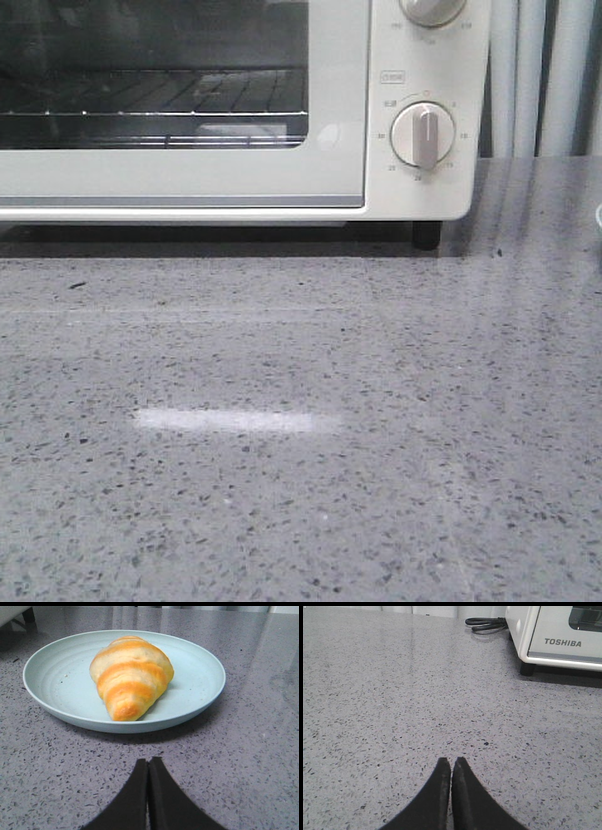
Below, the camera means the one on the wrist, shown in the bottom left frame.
The pale blue plate at <196, 685> or the surface at <135, 757>, which one's closer?

The surface at <135, 757> is in front.

How far is the striped golden bread at <130, 676> from where the picture was taken? Roughly is fine.

The camera is 0.21 m from the striped golden bread at <130, 676>.

What depth does the camera see the surface at <35, 698> at? Roughly is fine.

Maybe 0.19 m.

i need the depth for the surface at <72, 728>
Roughly is fine.

The depth is 0.20 m.

Calculate the distance from the surface at <49, 760> to the pale blue plate at <196, 685>. Roughly is fine.

roughly 0.17 m

Less than 0.2 m from the camera: is that where the surface at <155, 796> is? (Y/N)

Y

